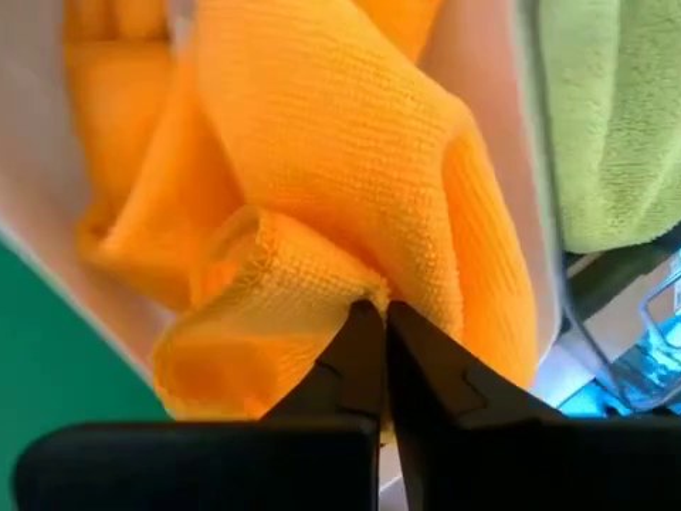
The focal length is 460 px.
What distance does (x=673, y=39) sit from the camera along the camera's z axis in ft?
0.623

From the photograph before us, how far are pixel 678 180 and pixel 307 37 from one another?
0.706 feet

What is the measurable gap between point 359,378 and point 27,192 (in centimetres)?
14.1

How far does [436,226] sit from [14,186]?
0.138 metres

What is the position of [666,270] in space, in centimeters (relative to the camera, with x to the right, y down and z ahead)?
(23.7, 1.1, 33.6)

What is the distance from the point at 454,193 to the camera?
0.357 feet

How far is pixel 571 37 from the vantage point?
0.460ft

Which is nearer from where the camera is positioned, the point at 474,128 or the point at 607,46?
the point at 474,128

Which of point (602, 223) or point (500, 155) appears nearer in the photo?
point (500, 155)

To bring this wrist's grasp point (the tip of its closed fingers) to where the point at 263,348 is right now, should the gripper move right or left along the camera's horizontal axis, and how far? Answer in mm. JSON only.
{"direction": "left", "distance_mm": 28}

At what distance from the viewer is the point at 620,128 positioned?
20.7 centimetres

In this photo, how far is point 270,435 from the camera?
0.117 ft

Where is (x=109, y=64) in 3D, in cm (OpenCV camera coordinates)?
(-7.1, -5.9, 14.1)

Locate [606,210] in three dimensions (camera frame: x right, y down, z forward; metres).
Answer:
(0.124, -0.021, 0.216)

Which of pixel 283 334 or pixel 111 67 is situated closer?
pixel 283 334

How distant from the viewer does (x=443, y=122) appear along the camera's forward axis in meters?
0.099

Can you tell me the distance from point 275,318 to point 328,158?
38 mm

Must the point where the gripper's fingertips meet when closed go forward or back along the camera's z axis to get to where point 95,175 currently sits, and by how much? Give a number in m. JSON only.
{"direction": "forward", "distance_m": 0.043}

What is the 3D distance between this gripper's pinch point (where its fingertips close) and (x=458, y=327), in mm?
19

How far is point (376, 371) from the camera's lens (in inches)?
2.87

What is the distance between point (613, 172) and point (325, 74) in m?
0.174

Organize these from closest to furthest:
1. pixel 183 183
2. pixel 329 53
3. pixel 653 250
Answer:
pixel 329 53
pixel 183 183
pixel 653 250

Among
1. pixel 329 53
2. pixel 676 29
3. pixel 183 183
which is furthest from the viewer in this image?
pixel 676 29

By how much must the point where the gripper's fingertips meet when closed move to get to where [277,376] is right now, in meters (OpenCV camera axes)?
(-0.025, 0.012, 0.007)

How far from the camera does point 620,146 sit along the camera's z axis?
0.209 metres

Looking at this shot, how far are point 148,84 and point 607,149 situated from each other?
0.195 meters

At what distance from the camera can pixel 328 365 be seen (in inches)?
2.93
